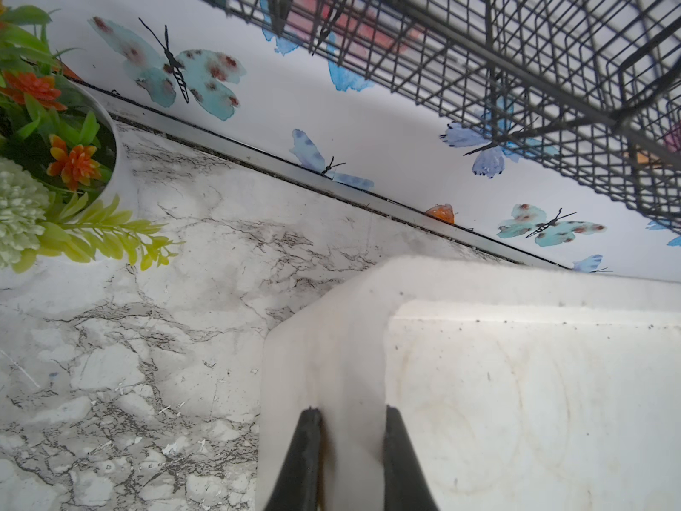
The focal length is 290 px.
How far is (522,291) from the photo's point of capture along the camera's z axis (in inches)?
4.44

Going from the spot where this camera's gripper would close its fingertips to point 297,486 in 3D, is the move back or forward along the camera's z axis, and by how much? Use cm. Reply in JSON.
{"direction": "back", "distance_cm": 3.1}

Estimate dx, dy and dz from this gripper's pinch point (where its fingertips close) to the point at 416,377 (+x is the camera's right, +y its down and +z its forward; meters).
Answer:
(0.037, 0.003, 0.044)

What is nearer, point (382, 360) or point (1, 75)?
point (382, 360)

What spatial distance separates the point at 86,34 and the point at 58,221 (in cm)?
22.3

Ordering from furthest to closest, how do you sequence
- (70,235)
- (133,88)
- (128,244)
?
(133,88), (128,244), (70,235)

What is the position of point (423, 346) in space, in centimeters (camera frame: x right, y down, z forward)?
(4.1, 4.2, 14.2)

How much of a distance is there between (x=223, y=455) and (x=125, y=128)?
0.357 meters

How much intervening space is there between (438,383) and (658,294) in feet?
0.360

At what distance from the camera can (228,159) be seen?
1.238 feet

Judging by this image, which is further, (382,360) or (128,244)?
(128,244)

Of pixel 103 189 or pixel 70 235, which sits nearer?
pixel 70 235

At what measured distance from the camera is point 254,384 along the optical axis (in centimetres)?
31.7

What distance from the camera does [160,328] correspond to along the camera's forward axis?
0.981 ft

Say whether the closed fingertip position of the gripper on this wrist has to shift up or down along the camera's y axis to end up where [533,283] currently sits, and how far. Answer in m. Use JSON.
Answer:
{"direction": "up", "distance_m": 0.041}

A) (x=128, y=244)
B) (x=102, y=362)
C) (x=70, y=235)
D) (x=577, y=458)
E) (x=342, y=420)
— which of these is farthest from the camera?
(x=102, y=362)

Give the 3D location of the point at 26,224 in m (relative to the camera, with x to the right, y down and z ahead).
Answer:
(-0.178, -0.016, 0.161)

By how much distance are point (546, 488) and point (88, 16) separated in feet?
1.594

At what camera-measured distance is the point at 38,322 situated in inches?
10.50

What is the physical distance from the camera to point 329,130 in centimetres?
35.8

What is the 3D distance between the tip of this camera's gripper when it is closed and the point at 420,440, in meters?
0.062

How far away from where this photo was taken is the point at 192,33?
0.902 feet

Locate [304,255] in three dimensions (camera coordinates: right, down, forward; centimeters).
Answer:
(-4.6, 0.1, 37.4)

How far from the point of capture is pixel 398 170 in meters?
0.401

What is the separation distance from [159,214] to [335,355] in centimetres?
32.2

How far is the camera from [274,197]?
0.380m

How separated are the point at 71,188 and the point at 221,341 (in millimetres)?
185
